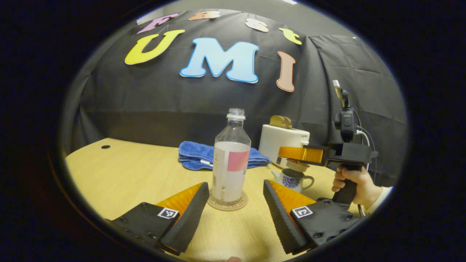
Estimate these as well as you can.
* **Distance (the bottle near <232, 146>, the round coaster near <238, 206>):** 15.7 centimeters
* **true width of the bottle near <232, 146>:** 5.5 centimeters
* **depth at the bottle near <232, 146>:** 16.7 centimeters
